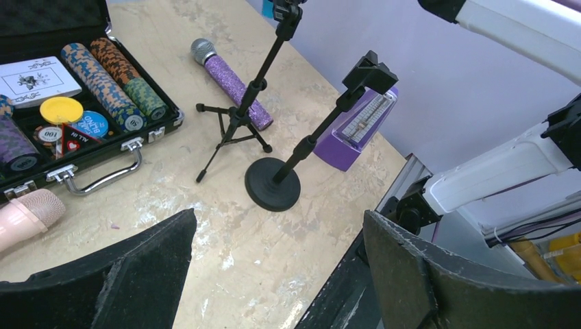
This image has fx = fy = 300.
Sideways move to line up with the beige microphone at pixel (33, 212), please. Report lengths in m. left 0.289 m
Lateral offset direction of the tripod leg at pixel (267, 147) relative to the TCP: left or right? left
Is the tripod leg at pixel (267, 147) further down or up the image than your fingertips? up
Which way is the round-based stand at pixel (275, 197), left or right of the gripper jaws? left
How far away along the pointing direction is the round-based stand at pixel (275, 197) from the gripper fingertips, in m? 0.234 m
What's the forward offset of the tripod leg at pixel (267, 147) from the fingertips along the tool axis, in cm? 33.7 cm
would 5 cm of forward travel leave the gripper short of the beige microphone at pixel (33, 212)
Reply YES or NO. YES
